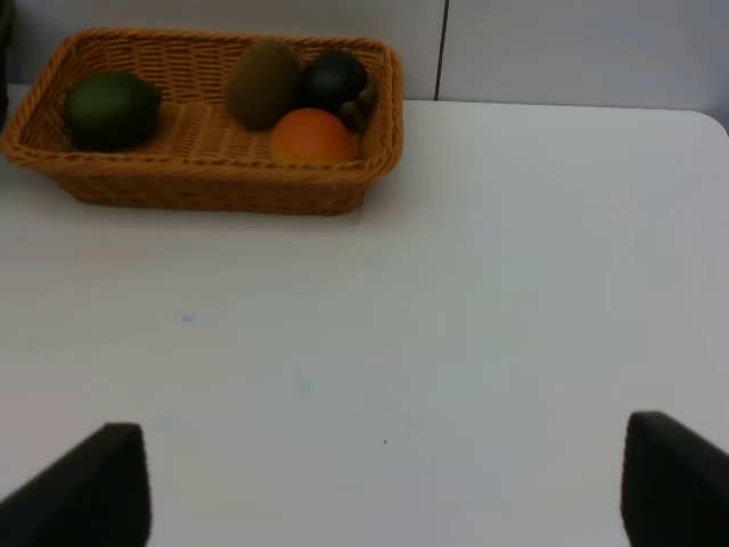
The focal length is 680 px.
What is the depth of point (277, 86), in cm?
65.8
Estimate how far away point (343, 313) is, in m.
0.53
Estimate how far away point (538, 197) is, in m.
0.63
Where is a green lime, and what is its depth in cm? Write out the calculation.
Position in the image: (109, 111)
Endpoints: (63, 111), (158, 111)
Apparent size = 158 − 63 = 95 px
Real size ≈ 8.5 cm
Depth = focal length × real size ÷ apparent size = 680 × 8.5 ÷ 95 = 60.8 cm
